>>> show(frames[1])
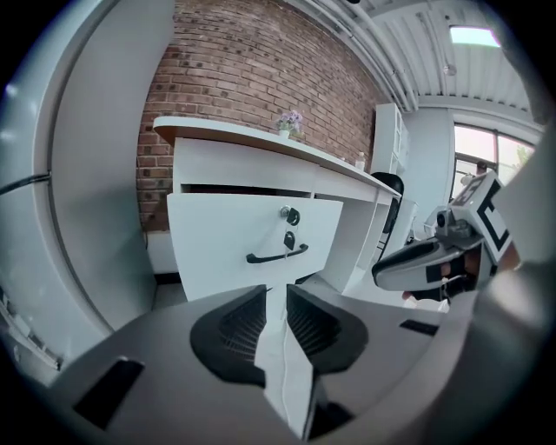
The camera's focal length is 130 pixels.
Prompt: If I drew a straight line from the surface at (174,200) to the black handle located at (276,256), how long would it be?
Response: ~0.156 m

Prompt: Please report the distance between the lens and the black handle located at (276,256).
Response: About 0.198 m.

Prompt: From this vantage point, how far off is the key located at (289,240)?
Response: Roughly 0.182 m from the viewpoint.

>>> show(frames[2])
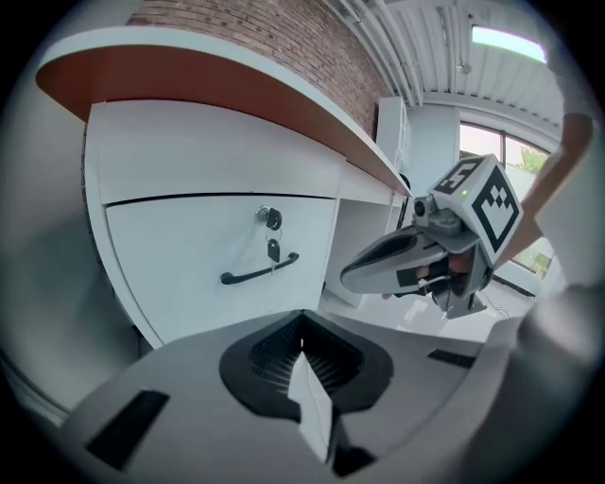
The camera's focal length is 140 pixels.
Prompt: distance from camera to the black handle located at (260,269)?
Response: The camera is 0.187 m from the black handle located at (260,269).

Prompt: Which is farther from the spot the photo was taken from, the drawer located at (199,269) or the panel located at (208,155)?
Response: Farther: the drawer

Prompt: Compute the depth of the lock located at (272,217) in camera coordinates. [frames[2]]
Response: About 0.147 m.

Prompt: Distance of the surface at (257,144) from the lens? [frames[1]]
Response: It's 0.214 m away.

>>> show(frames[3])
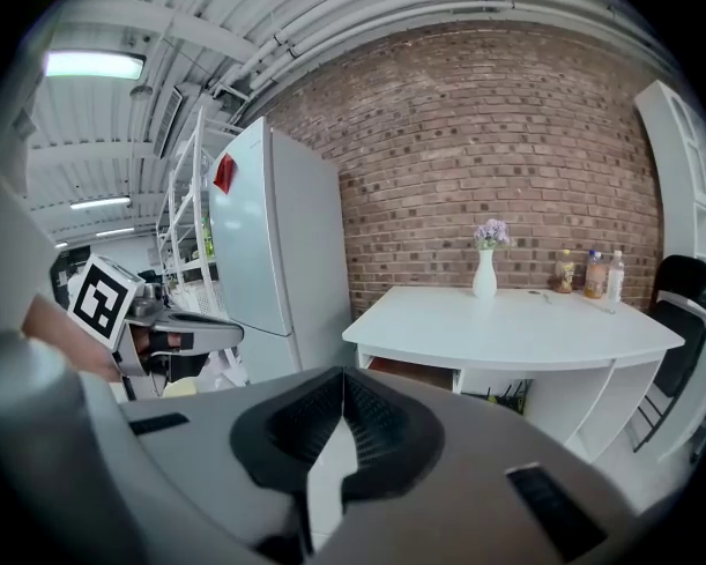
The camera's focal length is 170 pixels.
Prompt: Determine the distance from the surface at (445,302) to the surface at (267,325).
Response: Looks like 0.744 m.

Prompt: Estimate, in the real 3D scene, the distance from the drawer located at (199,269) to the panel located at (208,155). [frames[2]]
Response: ~0.111 m

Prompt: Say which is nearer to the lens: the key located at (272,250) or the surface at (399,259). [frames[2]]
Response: It looks like the surface at (399,259) is nearer.

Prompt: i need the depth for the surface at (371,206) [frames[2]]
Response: The camera is 0.684 m from the surface at (371,206).

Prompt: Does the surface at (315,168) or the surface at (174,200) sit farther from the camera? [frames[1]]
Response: Looks like the surface at (315,168).

